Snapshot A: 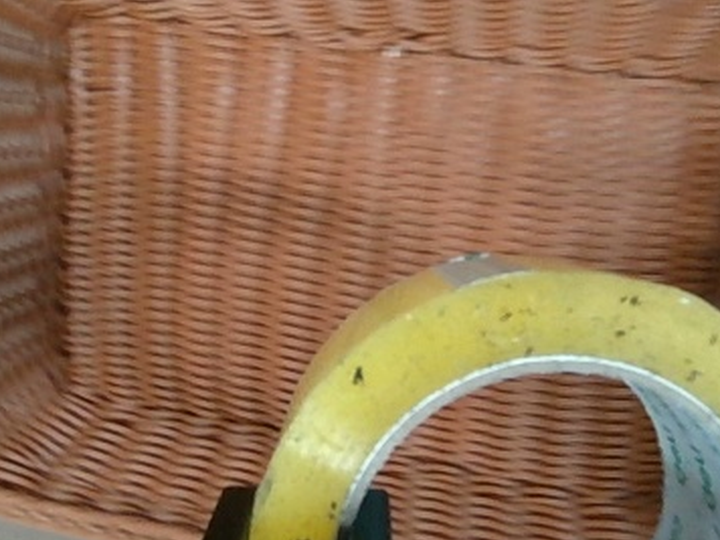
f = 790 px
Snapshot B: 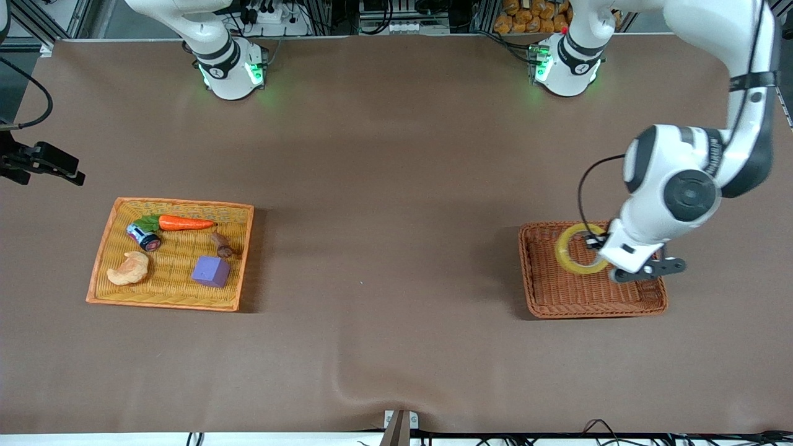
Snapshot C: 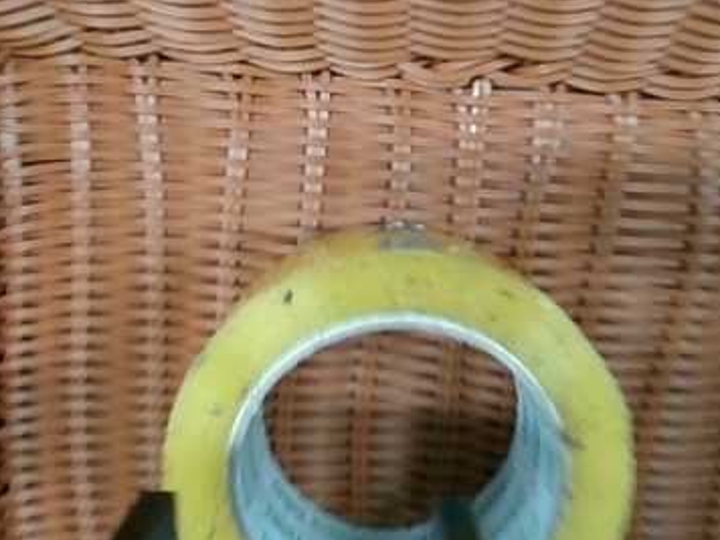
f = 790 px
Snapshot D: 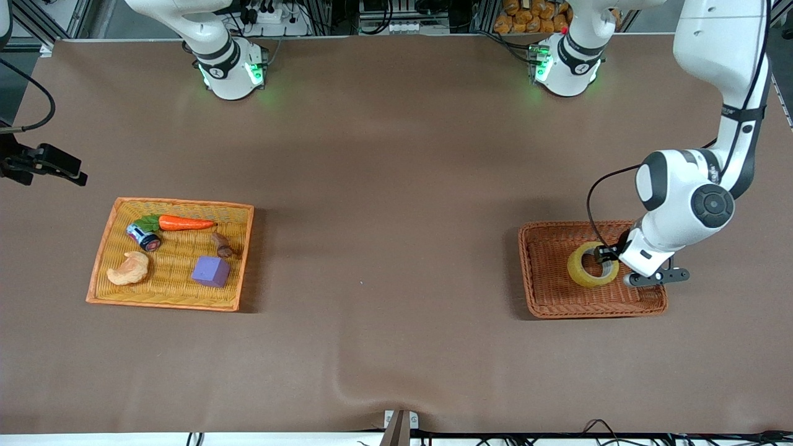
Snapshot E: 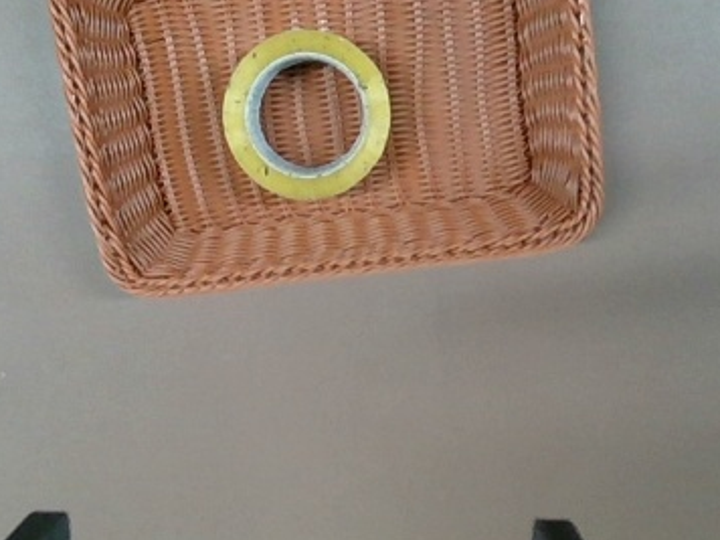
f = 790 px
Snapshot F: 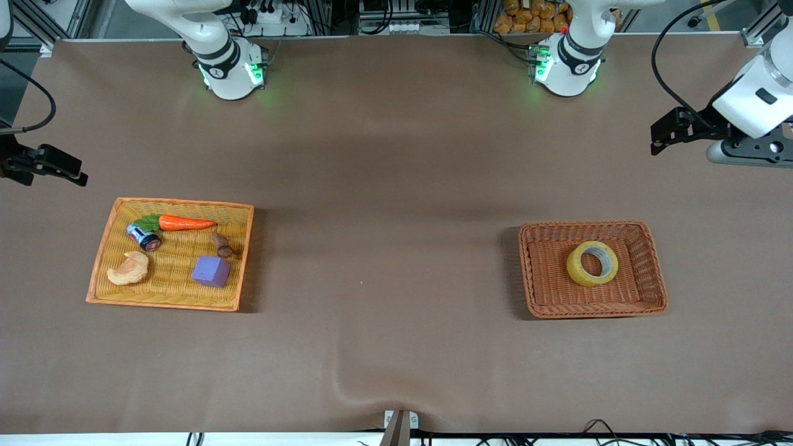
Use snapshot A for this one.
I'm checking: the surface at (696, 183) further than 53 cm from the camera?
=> no
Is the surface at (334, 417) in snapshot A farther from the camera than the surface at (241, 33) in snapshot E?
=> no
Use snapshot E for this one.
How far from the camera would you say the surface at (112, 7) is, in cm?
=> 55.1 cm
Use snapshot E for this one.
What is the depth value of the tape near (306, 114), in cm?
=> 57.8 cm
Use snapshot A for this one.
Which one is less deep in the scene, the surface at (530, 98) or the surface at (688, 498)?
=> the surface at (688, 498)
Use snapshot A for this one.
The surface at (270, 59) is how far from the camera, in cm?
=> 32.2 cm
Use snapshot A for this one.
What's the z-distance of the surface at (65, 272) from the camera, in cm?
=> 35.9 cm
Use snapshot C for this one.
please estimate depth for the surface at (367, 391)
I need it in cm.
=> 23.9 cm
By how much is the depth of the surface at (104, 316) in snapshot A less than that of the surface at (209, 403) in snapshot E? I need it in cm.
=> 26.2 cm
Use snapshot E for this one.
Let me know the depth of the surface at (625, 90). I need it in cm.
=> 56.9 cm
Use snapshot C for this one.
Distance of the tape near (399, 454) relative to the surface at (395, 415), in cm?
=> 1.2 cm
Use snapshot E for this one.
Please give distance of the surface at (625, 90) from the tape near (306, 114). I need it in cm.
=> 23.3 cm
